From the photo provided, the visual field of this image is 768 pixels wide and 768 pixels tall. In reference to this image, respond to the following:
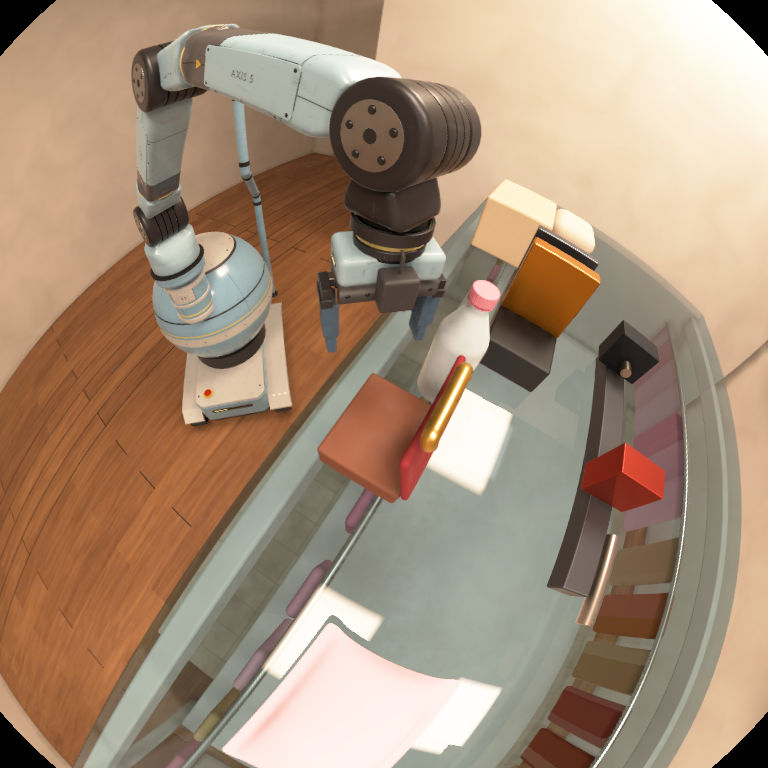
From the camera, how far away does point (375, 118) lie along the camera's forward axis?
127mm

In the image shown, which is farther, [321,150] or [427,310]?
[321,150]

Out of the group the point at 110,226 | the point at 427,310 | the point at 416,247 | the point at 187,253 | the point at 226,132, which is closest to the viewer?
the point at 416,247

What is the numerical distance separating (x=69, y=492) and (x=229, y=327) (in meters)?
1.459

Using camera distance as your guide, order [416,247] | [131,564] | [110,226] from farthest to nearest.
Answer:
[110,226]
[131,564]
[416,247]

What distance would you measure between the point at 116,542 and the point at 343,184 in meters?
3.580

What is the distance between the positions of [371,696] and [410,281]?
45.5 cm

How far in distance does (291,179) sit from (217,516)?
3.361m

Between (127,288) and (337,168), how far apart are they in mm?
2727

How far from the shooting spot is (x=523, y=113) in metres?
0.860

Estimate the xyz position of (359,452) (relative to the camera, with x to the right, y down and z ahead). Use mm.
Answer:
(-31, 86, 373)

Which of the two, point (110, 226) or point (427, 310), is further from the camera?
point (110, 226)

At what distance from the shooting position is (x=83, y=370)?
1.347 metres

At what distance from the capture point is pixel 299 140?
3.020 metres

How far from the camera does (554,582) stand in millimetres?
335

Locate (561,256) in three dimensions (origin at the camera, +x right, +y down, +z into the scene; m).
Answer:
(0.283, -0.204, 0.399)

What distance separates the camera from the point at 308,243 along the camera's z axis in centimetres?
213.4

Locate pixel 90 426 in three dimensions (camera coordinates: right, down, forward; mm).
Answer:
(-1731, 251, 1187)

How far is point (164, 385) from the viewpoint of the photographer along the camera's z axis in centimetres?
139.9

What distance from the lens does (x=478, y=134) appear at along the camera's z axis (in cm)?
15.5

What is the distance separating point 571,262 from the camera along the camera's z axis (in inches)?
15.60

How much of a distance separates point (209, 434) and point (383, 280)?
1416 mm

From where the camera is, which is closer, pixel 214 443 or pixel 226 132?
pixel 214 443
